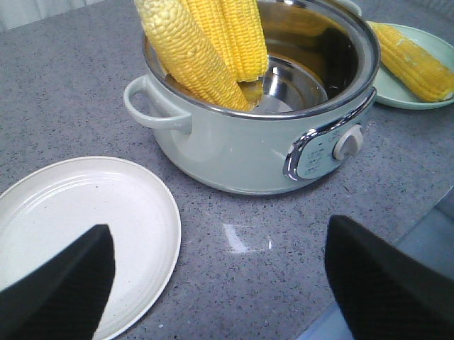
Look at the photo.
To line up with the cream plate seen at <52, 205>, the gripper must shift left.
Along the tool axis, the cream plate seen at <52, 205> sits beyond the tool tip by 0.230 m.
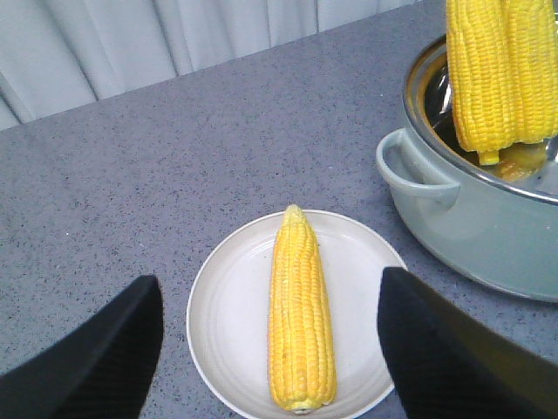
To line up with the corn seen at <302, 379>, the gripper must shift right.
Along the tool axis, the corn seen at <302, 379> sits beyond the tool tip by 0.135 m.
